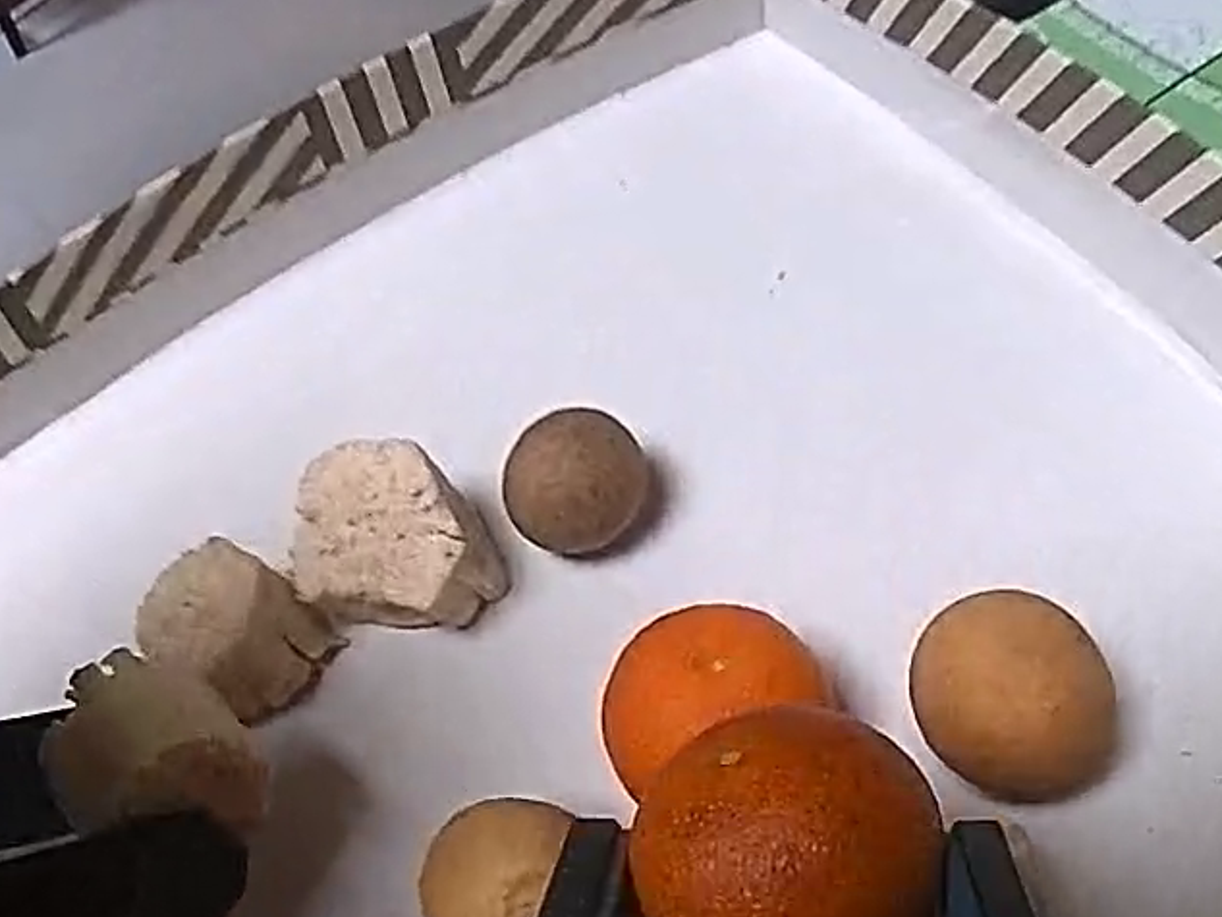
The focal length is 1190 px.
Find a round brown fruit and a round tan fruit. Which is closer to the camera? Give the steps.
Round brown fruit: pixel (782, 844), depth ≈ 10.4 cm
Round tan fruit: pixel (481, 879), depth ≈ 14.0 cm
Comparison: 10.4 < 14.0
Closer: round brown fruit
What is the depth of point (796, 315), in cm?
21.3
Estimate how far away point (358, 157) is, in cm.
22.3
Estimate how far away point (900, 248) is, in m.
0.22
